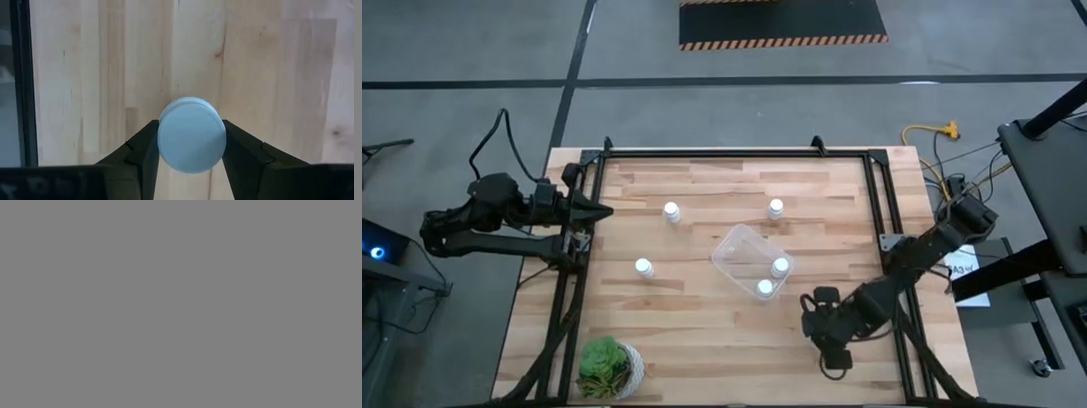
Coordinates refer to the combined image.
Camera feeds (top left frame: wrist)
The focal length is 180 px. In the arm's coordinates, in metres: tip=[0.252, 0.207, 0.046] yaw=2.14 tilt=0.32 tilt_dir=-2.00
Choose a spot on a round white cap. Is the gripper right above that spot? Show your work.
Round white cap: pixel (192, 139)
Where the gripper would land: (193, 131)
Error right in the picture: about 0.001 m
Error up in the picture: about 0.002 m
Picture right, in the arm's axes = (cos(yaw), sin(yaw)) = (cos(2.14), sin(2.14)) = (-0.539, 0.842)
Picture up, in the arm's axes = (-sin(yaw), cos(yaw)) = (-0.842, -0.539)
Move = error right * picture right + error up * picture up = 0.001 * (-0.539, 0.842) + 0.002 * (-0.842, -0.539) = (-0.002, 0.000) m
Goal = tip + move = (0.252, 0.207) + (-0.002, 0.000) = (0.250, 0.207) m
Length of the move = sqrt((-0.002)^2 + 0.000^2) = 0.002 m
Lined up (within 0.02 m)? 0.002 < 0.02, so yes
